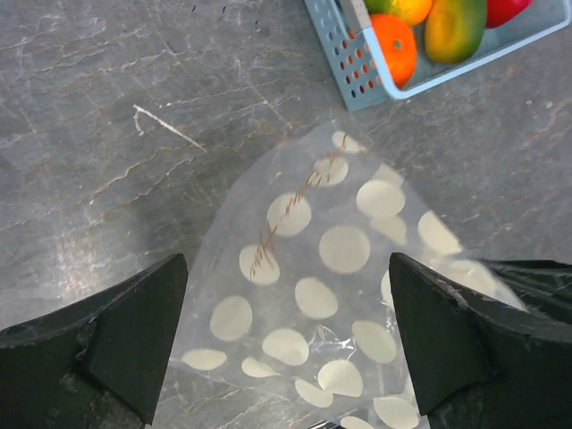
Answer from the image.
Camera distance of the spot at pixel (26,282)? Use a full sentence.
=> From the viewpoint of this photo, the spot at pixel (26,282) is 260 millimeters away.
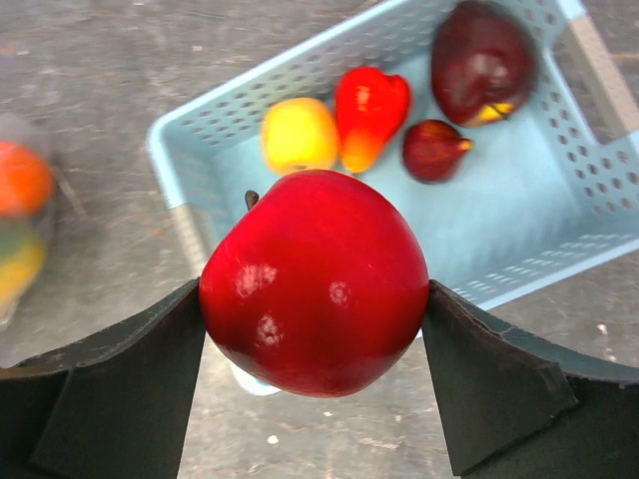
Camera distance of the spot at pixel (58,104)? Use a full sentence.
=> From the viewpoint of this photo, the spot at pixel (58,104) is 387 millimeters away.
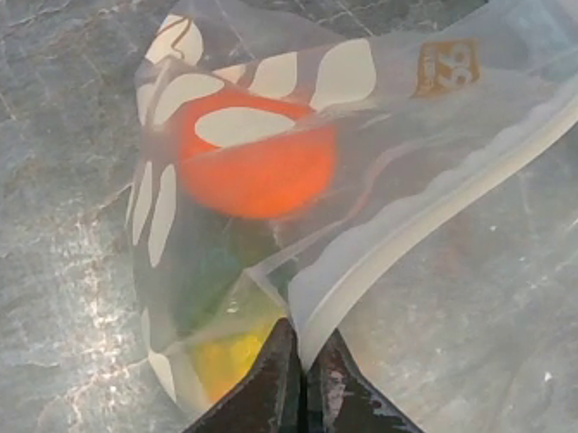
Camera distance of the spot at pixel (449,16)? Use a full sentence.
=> From the viewpoint of this photo, the spot at pixel (449,16) is 371 millimeters away.
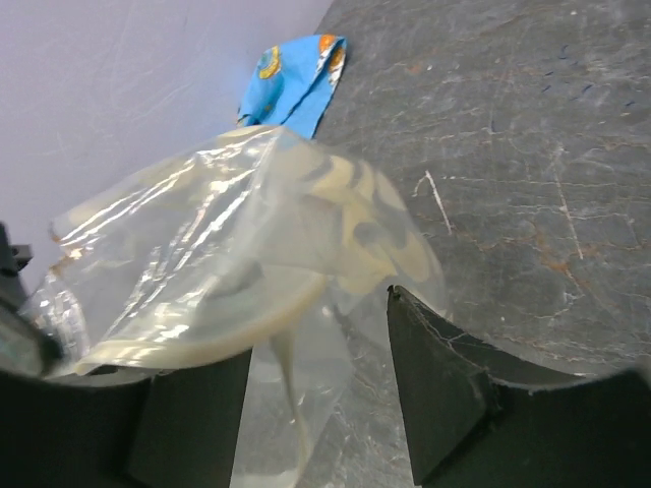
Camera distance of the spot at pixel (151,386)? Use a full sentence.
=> From the viewpoint of this photo, the spot at pixel (151,386) is 62 millimeters away.
